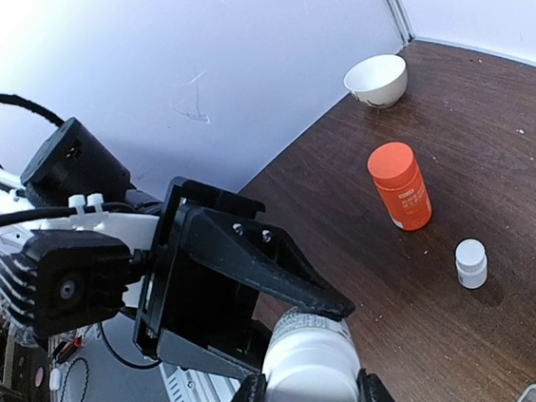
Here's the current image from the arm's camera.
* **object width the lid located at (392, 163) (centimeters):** 5
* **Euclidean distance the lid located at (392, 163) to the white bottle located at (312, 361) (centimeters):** 28
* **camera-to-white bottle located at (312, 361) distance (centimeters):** 8
